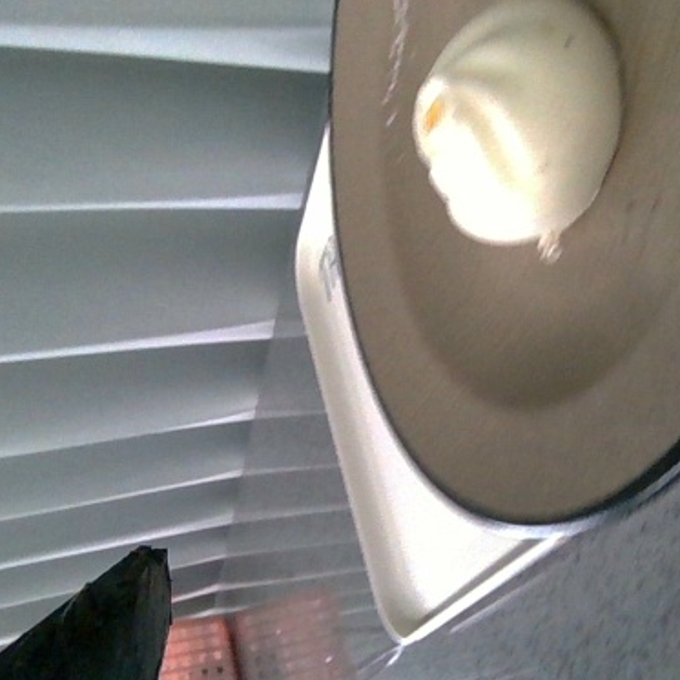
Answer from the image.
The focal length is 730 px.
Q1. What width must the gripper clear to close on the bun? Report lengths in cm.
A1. about 4.6 cm

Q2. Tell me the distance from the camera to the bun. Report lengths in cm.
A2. about 15.7 cm

